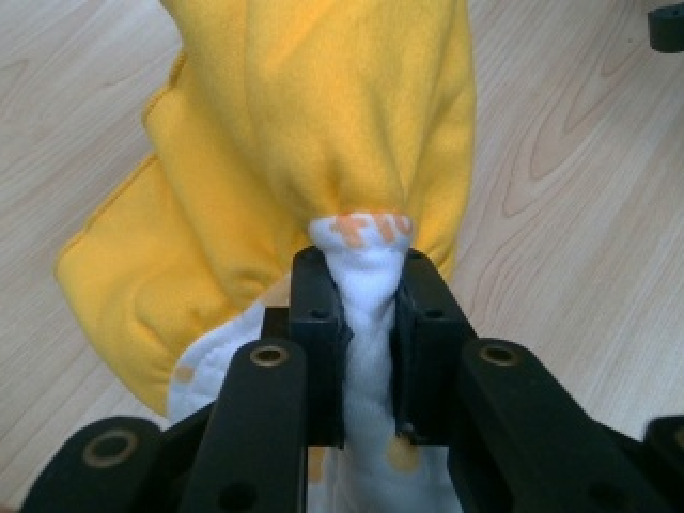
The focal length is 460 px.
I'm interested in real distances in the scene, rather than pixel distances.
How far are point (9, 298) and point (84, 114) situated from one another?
0.352 feet

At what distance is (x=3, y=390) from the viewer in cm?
20.0

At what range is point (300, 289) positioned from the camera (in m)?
0.087

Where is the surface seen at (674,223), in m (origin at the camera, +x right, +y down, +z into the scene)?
(0.176, -0.018, 0.257)

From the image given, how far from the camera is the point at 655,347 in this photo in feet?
0.771

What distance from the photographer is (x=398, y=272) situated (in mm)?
90

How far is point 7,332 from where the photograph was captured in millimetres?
208

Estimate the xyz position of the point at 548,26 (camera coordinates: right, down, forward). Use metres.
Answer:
(0.127, -0.142, 0.293)

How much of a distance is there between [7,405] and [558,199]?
0.952 ft

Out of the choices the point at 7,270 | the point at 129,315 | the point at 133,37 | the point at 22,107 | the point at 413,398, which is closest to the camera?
the point at 413,398

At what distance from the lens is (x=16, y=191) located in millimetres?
230

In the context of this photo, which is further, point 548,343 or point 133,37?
point 133,37

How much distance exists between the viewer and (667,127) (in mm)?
276

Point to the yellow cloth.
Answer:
(328, 129)

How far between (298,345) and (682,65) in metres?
0.327

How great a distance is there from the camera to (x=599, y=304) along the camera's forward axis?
0.784ft

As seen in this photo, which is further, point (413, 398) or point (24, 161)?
point (24, 161)
